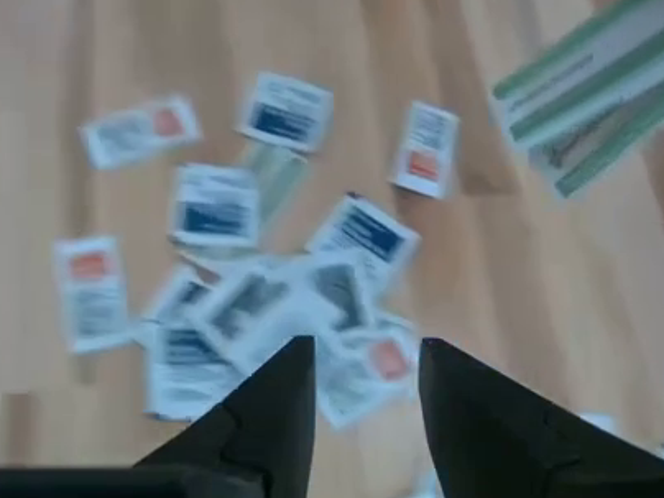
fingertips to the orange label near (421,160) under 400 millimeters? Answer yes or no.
Yes.
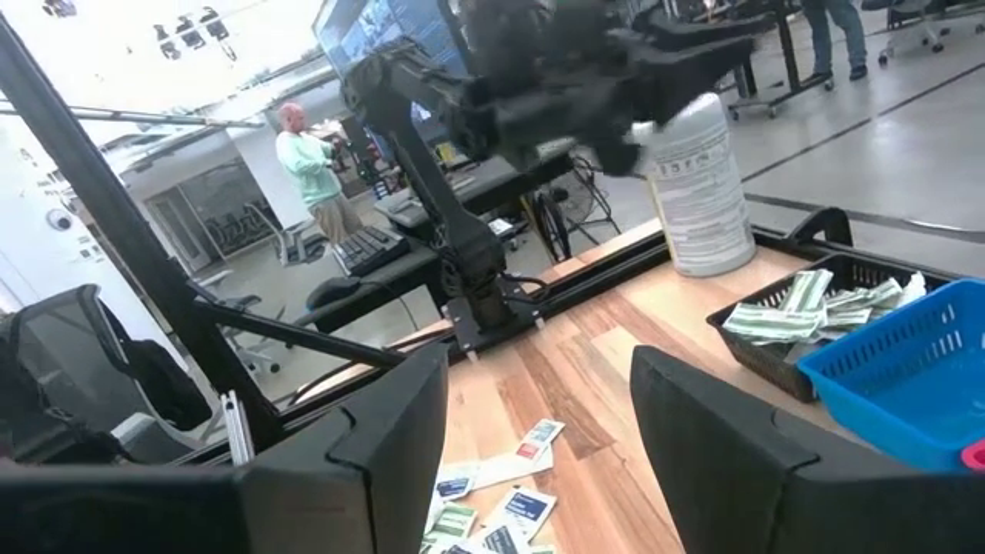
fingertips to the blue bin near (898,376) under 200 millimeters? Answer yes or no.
No.
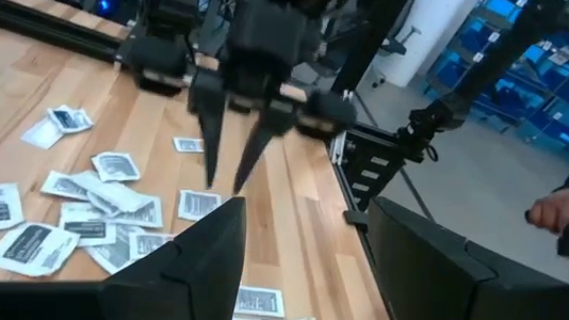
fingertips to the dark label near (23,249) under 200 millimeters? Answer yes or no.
No.
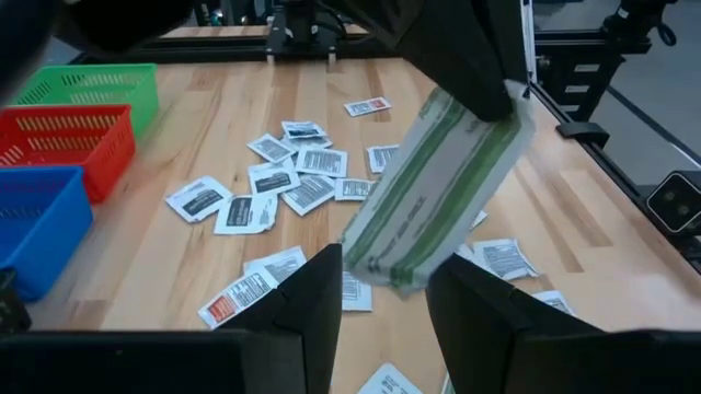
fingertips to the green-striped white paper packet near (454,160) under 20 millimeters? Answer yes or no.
No.
